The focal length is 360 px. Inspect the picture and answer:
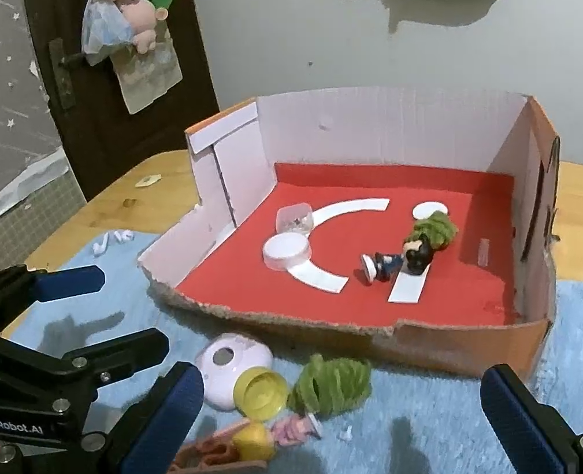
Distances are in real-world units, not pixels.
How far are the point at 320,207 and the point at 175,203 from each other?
0.226 m

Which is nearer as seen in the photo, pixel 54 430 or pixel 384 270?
pixel 54 430

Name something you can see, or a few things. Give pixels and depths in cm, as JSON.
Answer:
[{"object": "yellow cap", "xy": [259, 391], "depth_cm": 18.3}, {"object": "pink clip", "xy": [216, 456], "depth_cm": 15.8}, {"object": "green scrunchie", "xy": [331, 384], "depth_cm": 15.7}]

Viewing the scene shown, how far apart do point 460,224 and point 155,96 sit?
4.614 feet

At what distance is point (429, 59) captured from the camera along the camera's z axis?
1.103 meters

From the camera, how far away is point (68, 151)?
1.039 meters

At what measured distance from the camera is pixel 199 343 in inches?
9.65

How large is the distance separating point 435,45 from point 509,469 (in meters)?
1.295

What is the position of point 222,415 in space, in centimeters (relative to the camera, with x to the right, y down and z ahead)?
(-4.4, 10.5, 19.1)

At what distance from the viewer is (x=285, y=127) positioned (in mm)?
373

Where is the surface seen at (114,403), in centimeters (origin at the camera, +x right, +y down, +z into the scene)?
(-13.2, 11.4, 21.3)

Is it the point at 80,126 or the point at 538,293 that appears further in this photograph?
the point at 80,126

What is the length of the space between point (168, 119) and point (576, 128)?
1.622 metres

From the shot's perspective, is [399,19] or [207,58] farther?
[207,58]

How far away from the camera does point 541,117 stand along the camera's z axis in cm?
18.5

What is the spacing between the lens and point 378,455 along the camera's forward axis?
15.0 cm

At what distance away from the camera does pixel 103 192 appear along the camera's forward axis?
61.9 centimetres

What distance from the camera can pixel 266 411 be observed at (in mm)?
180
